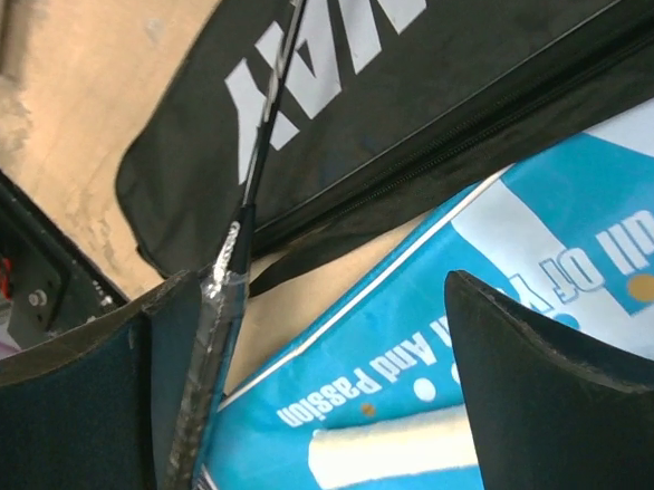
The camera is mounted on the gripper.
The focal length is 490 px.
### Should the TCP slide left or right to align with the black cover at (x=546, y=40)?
To bring the tool in line with the black cover at (x=546, y=40), nudge it right.

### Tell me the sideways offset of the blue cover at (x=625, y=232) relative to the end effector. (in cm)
Seen from the wrist camera, the blue cover at (x=625, y=232) is offset from the fingertips by 11.4 cm right.

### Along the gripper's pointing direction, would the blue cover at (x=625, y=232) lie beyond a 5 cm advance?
nope

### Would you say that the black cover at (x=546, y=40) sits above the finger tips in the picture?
Yep.

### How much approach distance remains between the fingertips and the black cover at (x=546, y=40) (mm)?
The gripper's remaining advance to be level with the black cover at (x=546, y=40) is 87 mm.

